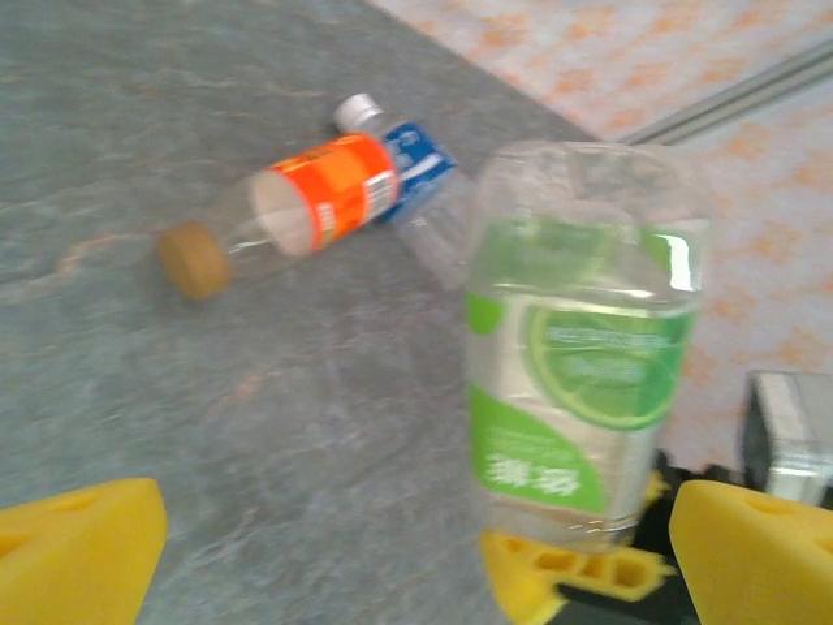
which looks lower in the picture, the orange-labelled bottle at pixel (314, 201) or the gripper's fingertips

the gripper's fingertips

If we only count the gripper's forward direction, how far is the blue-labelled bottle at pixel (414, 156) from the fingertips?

0.306 meters

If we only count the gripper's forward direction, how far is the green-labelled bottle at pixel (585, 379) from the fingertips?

0.039 meters

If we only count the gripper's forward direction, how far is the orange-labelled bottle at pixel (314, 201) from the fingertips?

0.224 meters

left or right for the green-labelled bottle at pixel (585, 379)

right

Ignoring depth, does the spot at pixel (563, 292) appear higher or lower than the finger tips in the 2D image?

higher

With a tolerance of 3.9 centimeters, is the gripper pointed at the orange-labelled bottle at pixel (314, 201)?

nope

